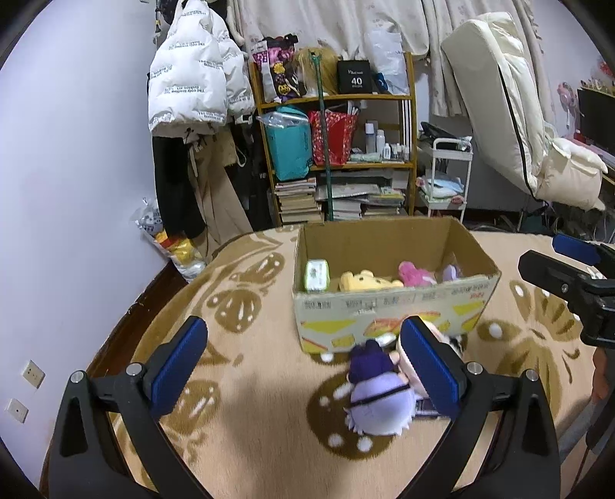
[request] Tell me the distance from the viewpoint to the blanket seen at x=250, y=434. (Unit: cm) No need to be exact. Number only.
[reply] 20
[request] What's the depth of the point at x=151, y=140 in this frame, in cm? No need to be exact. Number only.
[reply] 93
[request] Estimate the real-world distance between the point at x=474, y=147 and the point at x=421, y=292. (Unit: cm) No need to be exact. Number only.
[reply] 140
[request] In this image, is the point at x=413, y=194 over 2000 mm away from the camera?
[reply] No.
